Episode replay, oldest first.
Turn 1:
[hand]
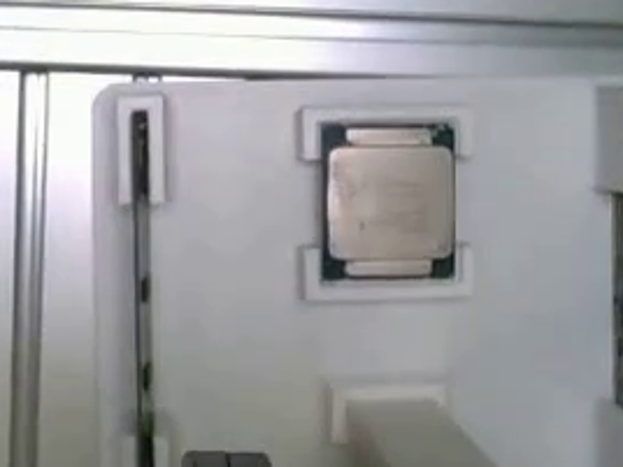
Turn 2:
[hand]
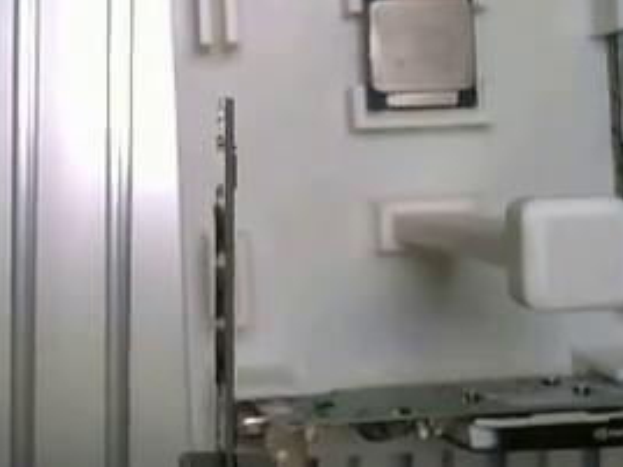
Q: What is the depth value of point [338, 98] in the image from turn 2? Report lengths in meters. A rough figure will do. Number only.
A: 0.38
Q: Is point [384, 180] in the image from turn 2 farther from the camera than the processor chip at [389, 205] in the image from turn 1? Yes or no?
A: yes
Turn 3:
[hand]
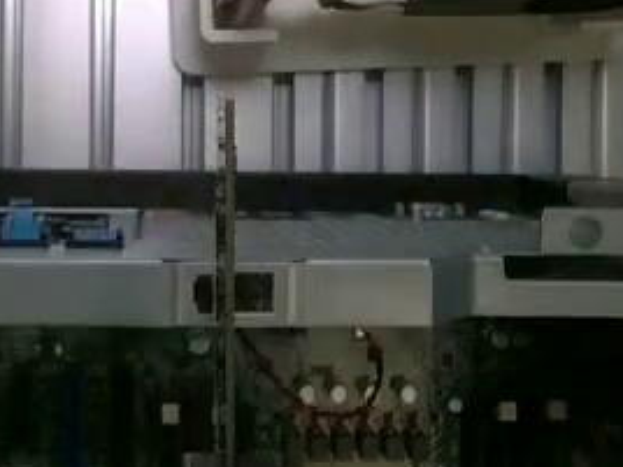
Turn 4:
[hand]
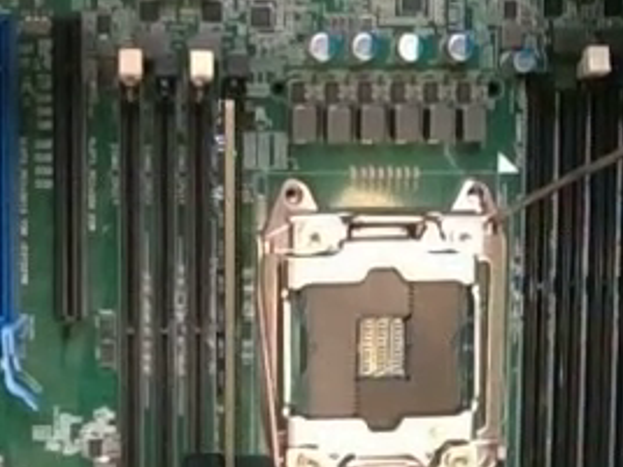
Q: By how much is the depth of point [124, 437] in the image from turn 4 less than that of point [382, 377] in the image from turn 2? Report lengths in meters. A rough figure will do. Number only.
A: 0.11
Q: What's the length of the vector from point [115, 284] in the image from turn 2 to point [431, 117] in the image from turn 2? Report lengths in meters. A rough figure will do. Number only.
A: 0.15
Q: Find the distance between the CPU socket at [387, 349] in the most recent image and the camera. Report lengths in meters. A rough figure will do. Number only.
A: 0.29
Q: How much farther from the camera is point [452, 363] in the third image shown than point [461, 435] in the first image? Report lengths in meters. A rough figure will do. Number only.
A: 0.11
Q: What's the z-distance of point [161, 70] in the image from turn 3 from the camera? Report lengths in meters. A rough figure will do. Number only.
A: 0.39
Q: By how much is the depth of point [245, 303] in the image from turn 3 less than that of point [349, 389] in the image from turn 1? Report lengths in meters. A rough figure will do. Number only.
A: 0.10
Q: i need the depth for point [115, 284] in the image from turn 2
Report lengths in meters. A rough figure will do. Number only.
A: 0.38
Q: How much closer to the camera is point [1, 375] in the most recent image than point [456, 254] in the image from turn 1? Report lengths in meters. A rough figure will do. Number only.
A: 0.05
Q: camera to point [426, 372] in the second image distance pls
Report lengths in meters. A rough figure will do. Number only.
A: 0.39
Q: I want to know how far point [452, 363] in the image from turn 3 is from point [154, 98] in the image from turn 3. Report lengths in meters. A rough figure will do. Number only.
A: 0.17
